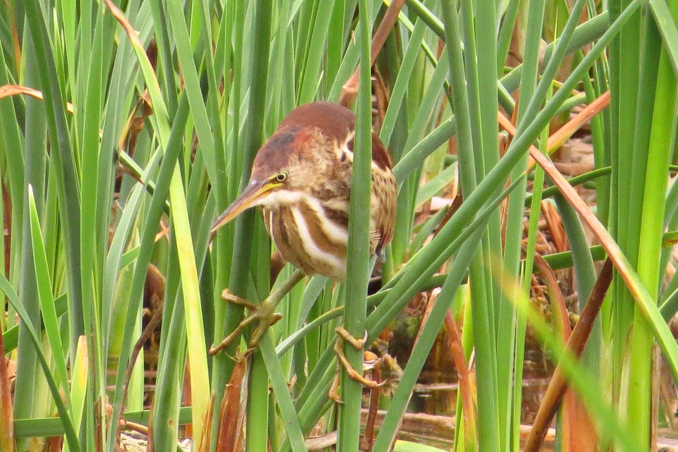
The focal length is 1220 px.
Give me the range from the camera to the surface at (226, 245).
638 mm
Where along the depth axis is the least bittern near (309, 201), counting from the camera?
704 mm
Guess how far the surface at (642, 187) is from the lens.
619 mm
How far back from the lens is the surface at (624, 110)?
623 mm
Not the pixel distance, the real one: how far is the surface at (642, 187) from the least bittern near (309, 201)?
190 mm
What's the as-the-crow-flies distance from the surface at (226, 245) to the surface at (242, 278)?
23 mm
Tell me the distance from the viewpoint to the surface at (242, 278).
626 mm
